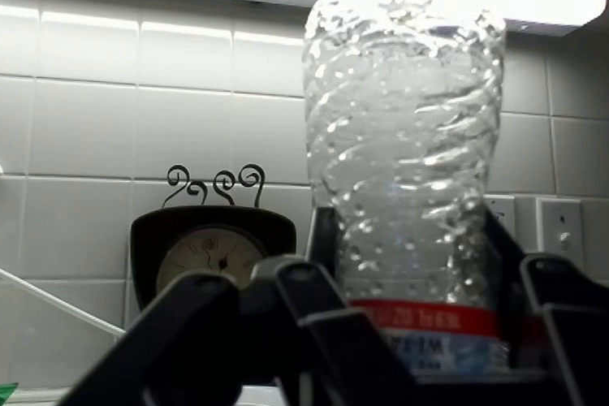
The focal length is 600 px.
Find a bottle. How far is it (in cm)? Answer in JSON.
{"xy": [402, 53], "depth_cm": 14.5}
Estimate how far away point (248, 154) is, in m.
0.741
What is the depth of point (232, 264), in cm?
65.7
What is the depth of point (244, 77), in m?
0.765
